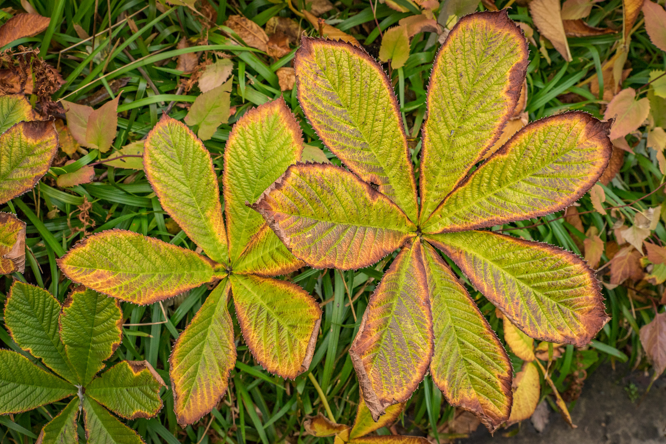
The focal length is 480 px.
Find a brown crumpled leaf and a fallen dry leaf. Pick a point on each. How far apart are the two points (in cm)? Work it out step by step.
Brown crumpled leaf: at (583, 29), depth ≈ 47.3 cm
Fallen dry leaf: at (627, 112), depth ≈ 43.3 cm
Offset across the image ≈ 9.3 cm
Depth offset = 47.3 − 43.3 = 4.0 cm
Total distance = √(offset across the image² + depth offset²) = √(9.3² + 4.0²) = 10.1 cm
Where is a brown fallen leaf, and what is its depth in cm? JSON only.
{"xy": [329, 30], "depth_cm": 44.1}
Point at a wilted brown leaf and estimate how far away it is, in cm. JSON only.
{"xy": [248, 31], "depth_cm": 45.2}
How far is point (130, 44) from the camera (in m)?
0.445
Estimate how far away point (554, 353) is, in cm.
50.9
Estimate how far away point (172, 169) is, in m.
0.361
